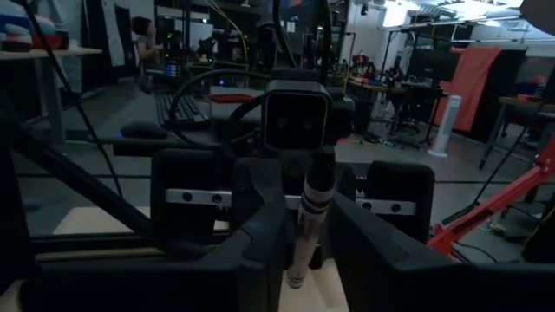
Who's farther from the camera here, the point at (329, 89) or the point at (522, 110)?
the point at (522, 110)
How far is the point at (527, 106) from me, looking through this camera in centimetres?
approx. 304.0 cm
Length of the straight line joining the point at (527, 106) and the point at (368, 271) in centimetres?
approx. 402.8 cm
I'd like the distance from the camera to the point at (398, 89). Use centimetres.
approx. 436.4 cm
What's the camera's distance to the point at (368, 271) in centimetres?
approx. 7.4 cm
